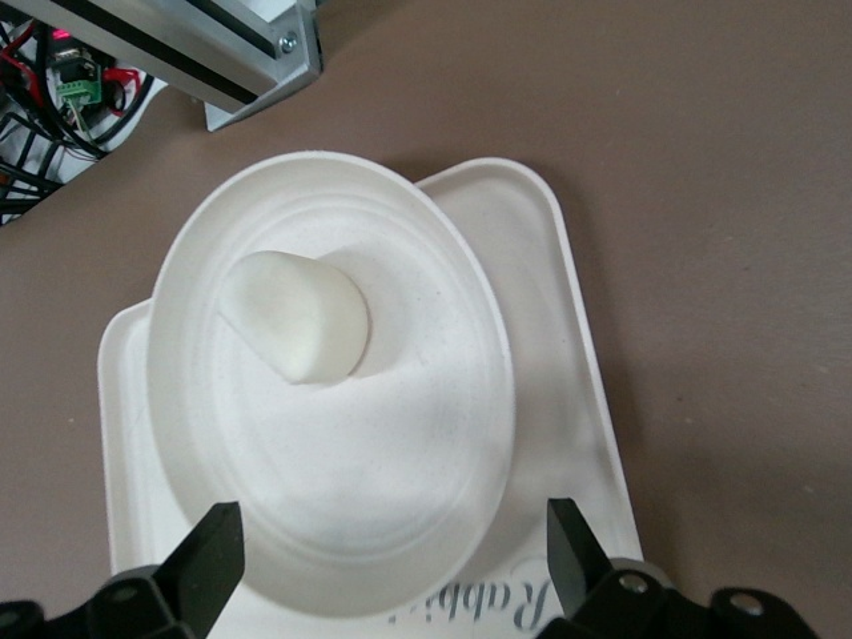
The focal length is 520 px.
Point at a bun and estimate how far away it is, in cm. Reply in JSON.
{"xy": [296, 317], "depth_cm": 19.4}
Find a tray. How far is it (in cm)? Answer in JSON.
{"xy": [569, 353], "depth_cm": 19.5}
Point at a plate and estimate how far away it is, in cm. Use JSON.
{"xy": [400, 446], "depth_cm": 22.8}
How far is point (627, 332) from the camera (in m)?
0.19
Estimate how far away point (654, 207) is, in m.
0.18
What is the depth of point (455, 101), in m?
0.23
